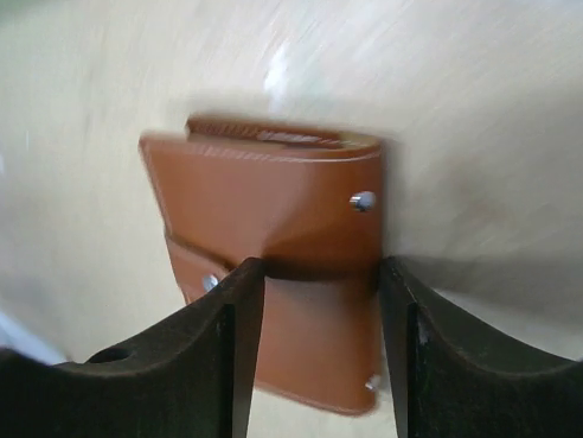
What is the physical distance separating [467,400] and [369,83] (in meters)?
0.090

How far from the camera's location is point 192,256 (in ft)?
0.560

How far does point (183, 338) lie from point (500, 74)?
91 mm

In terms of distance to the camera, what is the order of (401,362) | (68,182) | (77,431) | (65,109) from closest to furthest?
(77,431), (401,362), (65,109), (68,182)

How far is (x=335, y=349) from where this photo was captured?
0.159 m

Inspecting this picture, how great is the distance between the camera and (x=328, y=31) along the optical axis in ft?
0.410

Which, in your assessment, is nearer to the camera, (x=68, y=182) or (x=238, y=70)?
(x=238, y=70)

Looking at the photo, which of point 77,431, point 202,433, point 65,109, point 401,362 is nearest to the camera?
point 77,431

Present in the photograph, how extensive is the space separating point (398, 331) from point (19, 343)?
1.149 feet

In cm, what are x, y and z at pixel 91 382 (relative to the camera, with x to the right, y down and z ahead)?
(-1.9, 1.6, 4.5)

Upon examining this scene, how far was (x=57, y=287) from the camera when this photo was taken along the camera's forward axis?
0.951 ft

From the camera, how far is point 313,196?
5.26 inches

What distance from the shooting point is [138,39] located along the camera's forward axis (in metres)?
0.164

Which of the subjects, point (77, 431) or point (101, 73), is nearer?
point (77, 431)

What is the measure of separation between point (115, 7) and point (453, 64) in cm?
11.7

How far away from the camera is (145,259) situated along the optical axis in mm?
224

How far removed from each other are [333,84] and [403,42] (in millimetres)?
24

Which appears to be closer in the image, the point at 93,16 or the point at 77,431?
the point at 77,431

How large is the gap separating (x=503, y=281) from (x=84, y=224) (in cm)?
19.8

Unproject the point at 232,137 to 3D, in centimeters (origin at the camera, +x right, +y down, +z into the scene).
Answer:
(-1.9, -2.7, 15.5)

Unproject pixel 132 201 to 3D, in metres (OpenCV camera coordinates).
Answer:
(-0.069, -0.008, 0.209)

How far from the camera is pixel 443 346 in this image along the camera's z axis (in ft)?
0.252

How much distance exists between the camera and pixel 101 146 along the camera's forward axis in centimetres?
20.3
